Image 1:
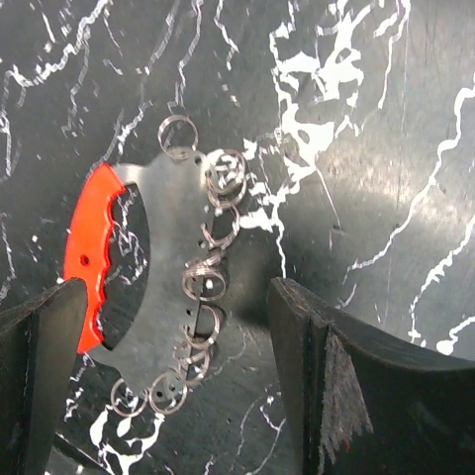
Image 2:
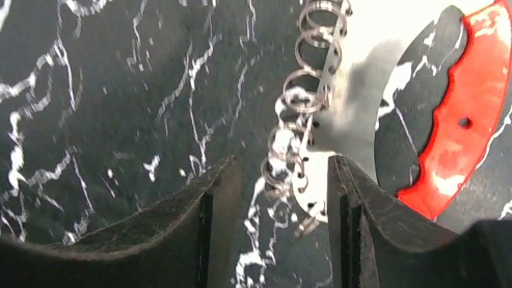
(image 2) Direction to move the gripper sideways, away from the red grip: left.
